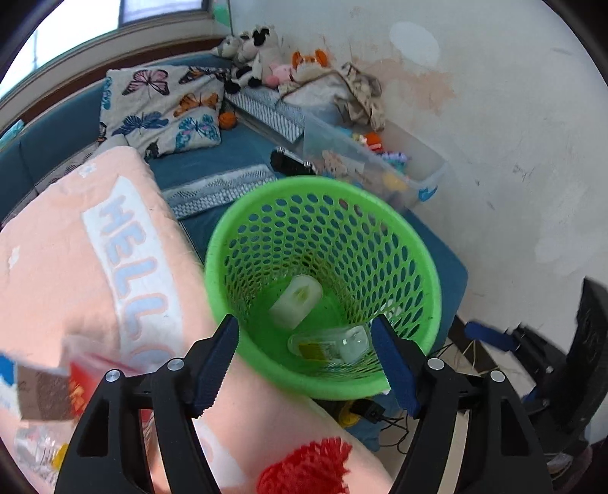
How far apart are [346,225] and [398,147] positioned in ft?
1.89

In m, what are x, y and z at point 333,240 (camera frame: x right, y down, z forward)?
(0.051, -0.029, 0.384)

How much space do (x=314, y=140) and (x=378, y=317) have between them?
26.58 inches

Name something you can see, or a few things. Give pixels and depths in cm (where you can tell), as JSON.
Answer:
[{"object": "clear plastic container", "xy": [328, 344]}, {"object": "green basket", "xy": [236, 227], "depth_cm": 25.3}, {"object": "pink blanket", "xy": [76, 266]}, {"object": "paper cup", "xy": [296, 306], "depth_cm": 41.2}, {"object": "butterfly pillow", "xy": [163, 110], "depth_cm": 69.3}, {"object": "clear toy bin", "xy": [380, 167]}]

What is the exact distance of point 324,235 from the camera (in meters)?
0.38

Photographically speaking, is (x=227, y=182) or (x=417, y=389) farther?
(x=227, y=182)

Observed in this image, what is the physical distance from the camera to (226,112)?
0.91 meters

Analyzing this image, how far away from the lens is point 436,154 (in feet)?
2.09

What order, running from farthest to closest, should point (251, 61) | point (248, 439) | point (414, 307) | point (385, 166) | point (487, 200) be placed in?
point (251, 61) > point (487, 200) > point (385, 166) > point (414, 307) > point (248, 439)

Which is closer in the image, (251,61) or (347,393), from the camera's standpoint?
(347,393)

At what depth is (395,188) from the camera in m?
0.55

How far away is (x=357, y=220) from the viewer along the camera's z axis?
1.111 ft

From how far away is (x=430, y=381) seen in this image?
66 mm

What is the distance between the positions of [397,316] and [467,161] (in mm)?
623

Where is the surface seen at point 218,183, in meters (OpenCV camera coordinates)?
(-0.280, -0.248, 0.713)

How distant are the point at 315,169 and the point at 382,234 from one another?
1.547ft

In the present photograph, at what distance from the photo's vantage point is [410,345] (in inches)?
3.45

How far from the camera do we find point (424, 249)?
0.28 metres
